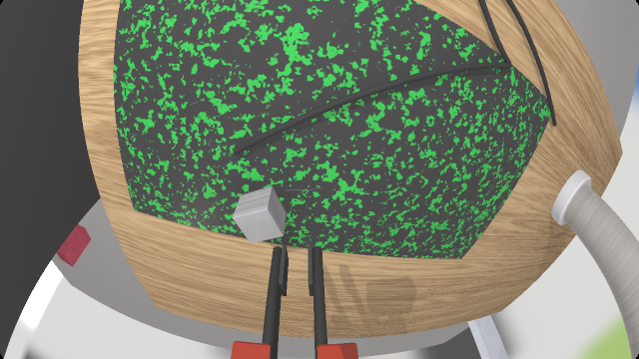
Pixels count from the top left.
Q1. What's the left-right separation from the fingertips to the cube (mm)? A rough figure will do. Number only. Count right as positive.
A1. -24

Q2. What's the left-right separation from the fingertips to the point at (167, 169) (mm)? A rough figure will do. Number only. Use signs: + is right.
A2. -101

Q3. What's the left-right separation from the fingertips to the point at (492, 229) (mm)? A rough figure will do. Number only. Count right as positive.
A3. 217

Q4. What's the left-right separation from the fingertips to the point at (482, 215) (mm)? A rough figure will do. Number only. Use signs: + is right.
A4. 181

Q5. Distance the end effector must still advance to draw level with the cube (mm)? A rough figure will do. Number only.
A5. 25

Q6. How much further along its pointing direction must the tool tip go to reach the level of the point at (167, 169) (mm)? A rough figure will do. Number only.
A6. 50

